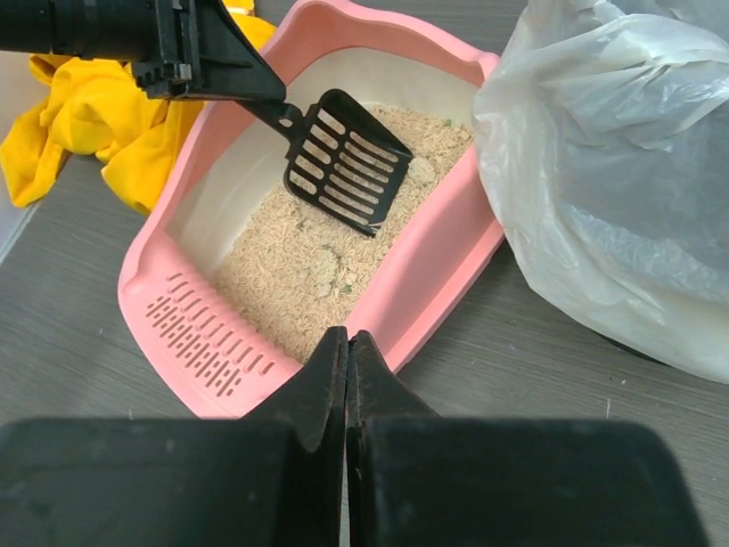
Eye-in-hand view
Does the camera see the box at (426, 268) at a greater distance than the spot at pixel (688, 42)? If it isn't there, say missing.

Yes.

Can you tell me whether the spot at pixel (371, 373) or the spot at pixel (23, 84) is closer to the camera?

The spot at pixel (371, 373).

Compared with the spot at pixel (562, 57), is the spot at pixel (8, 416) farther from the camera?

Yes.

